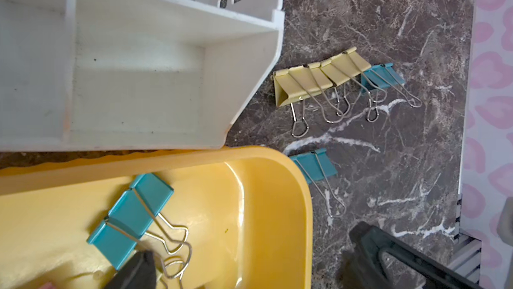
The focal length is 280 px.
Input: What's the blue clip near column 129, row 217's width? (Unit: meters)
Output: 0.026
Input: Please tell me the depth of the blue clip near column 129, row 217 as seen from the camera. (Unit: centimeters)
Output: 17.1
